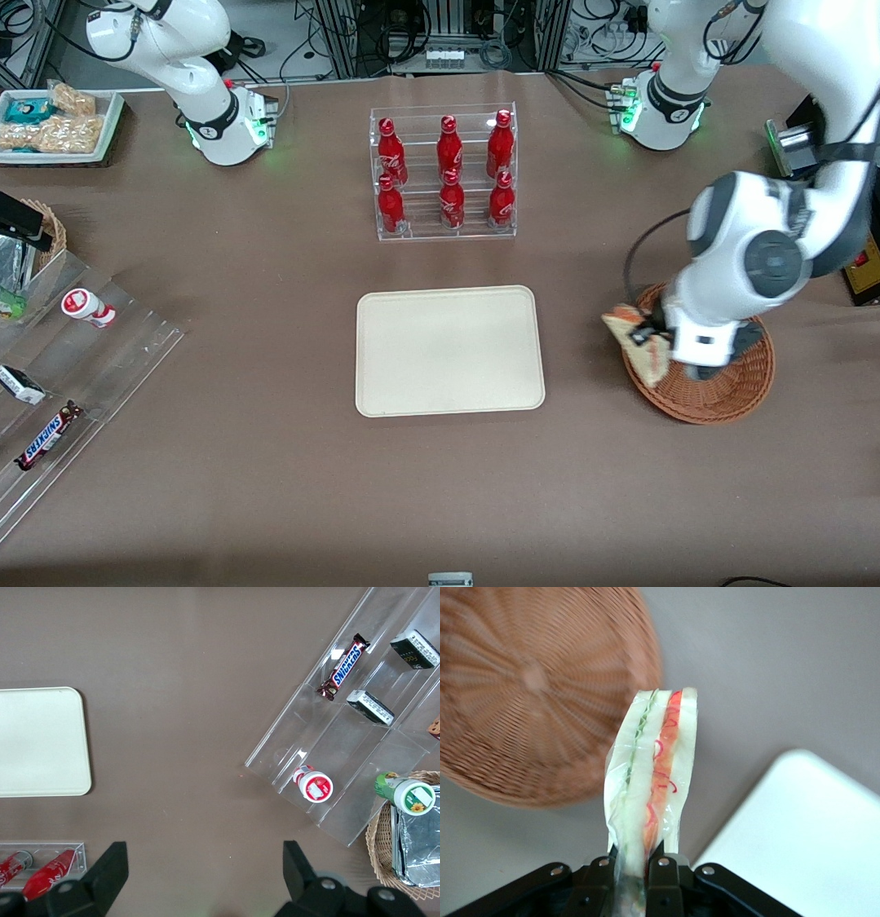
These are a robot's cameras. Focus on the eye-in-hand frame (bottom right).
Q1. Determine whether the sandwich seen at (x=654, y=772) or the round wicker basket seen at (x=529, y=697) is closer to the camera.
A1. the sandwich

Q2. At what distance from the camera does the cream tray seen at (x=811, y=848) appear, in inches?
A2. 14.5in

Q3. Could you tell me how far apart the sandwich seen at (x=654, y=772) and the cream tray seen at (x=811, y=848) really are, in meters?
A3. 0.334m

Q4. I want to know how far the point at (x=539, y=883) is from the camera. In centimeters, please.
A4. 10.0cm

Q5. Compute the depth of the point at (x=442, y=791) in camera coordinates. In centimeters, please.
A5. 37.0cm

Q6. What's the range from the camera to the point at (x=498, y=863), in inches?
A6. 15.8in

